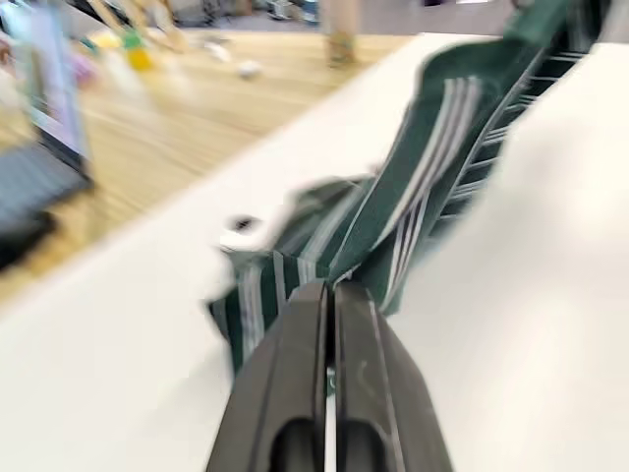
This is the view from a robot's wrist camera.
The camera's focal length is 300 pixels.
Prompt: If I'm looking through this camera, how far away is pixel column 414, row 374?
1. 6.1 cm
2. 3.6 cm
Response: 1.

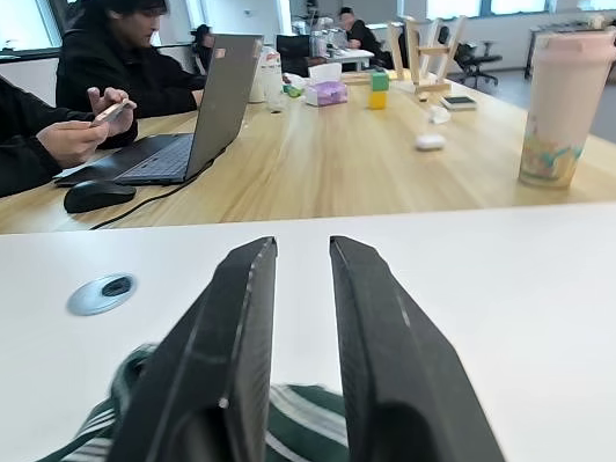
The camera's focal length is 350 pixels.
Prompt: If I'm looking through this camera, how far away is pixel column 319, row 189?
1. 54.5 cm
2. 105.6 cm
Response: 1.

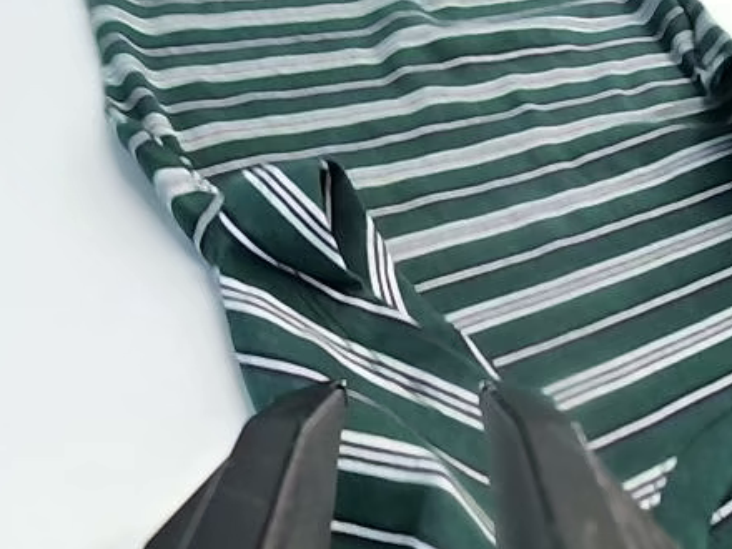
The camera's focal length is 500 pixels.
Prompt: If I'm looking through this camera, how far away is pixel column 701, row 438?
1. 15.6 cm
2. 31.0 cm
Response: 1.

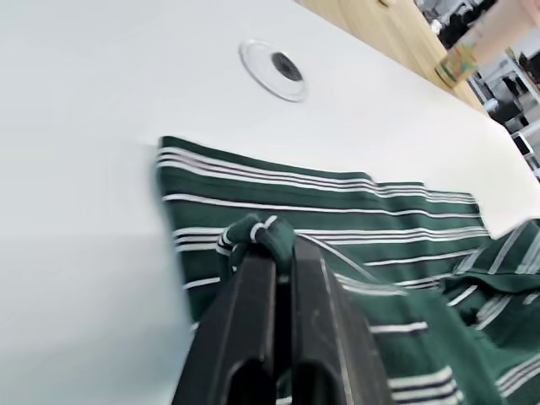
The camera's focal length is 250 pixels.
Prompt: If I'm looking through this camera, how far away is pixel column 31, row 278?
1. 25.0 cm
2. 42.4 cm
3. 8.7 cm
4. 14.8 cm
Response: 3.

